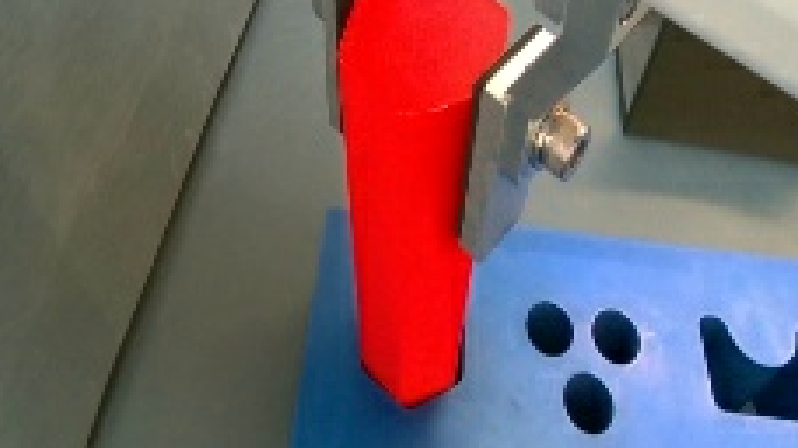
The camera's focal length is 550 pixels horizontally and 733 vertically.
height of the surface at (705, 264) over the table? around 4.9 cm
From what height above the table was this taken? around 24.3 cm
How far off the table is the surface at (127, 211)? around 2.4 cm
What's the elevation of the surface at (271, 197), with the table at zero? around 0.0 cm
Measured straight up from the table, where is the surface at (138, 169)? around 2.6 cm
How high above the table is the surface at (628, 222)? around 0.0 cm
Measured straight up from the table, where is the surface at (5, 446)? around 3.0 cm
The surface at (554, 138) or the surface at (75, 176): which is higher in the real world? the surface at (554, 138)
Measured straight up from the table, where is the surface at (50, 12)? around 7.6 cm
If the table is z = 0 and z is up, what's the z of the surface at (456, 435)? around 5.4 cm
